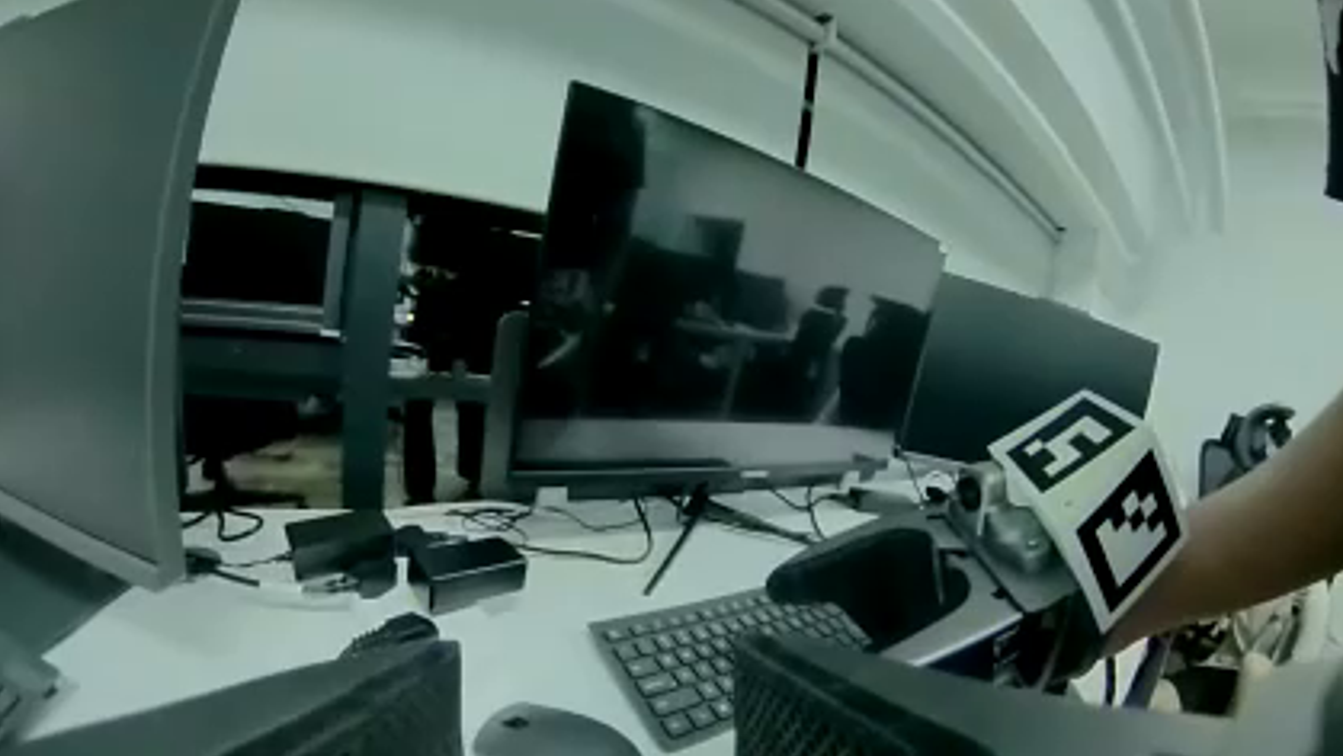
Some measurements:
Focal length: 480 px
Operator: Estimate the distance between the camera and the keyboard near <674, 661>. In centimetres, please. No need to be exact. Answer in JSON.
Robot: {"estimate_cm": 37}
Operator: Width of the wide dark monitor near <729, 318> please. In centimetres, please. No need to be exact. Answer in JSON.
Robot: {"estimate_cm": 36}
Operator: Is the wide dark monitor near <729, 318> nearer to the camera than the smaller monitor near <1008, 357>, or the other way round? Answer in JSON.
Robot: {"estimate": "wide dark monitor"}
